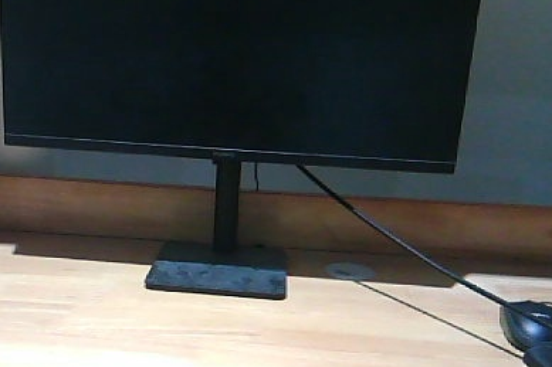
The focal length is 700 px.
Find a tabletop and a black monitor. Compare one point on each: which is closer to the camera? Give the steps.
Tabletop: pixel (46, 337), depth ≈ 70.3 cm
Black monitor: pixel (236, 54), depth ≈ 83.1 cm
Compare the depths: 70.3 < 83.1
Closer: tabletop
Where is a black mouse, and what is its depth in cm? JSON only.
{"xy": [532, 323], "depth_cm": 76.0}
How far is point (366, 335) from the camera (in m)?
0.76
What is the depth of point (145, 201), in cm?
100.6
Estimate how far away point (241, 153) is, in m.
0.87
